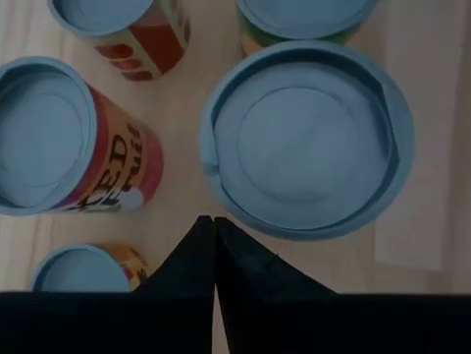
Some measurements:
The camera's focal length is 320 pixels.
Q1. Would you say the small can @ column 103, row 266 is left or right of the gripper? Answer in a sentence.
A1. With respect to the fingers, the small can @ column 103, row 266 is located on the left.

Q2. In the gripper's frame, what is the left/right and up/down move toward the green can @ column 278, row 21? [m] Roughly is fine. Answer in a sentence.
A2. The alignment correction needed for the green can @ column 278, row 21 in the gripper's own frame is 0.03 meters to the right and 0.07 meters up.

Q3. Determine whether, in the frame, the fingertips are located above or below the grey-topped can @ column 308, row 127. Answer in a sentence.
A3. In the frame, the fingertips are below the grey-topped can @ column 308, row 127.

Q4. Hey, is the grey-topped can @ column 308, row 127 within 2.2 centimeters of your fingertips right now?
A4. No

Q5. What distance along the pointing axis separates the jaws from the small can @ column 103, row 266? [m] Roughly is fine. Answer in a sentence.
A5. For the fingertips to be even with the small can @ column 103, row 266, the arm must advance 0.04 meters.

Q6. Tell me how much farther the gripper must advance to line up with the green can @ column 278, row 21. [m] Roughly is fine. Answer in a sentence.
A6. The approach-axis offset between the TCP and the green can @ column 278, row 21 is 0.05 meters.

